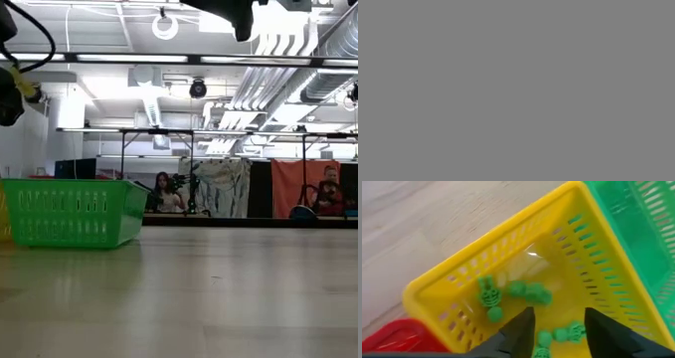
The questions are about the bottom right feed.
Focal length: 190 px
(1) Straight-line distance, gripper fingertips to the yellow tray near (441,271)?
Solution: It measures 6.7 cm.
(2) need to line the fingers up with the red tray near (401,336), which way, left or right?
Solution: That's left.
